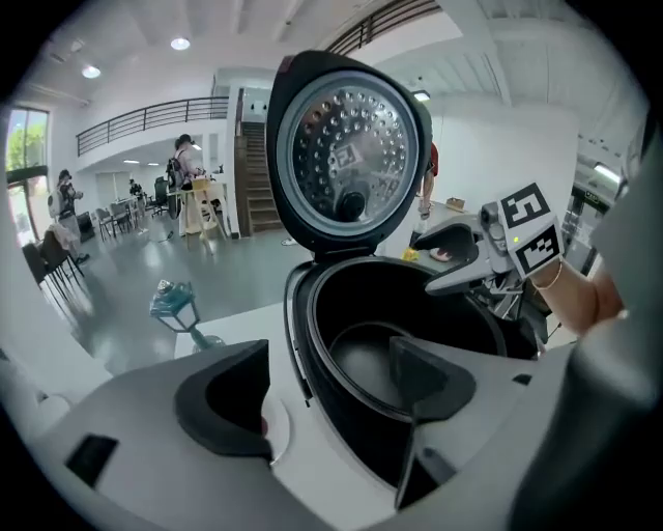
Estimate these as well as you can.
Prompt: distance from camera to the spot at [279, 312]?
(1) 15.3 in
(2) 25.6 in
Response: 1

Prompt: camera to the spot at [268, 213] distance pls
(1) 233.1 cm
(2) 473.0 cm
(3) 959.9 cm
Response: 1

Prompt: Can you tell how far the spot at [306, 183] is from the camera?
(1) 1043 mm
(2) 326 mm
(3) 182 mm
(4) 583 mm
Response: 3

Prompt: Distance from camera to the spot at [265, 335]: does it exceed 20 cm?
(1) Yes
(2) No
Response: 1

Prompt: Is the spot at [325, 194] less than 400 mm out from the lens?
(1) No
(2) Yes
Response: 2

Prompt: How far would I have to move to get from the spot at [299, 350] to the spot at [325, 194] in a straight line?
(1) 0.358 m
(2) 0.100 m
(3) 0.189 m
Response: 3

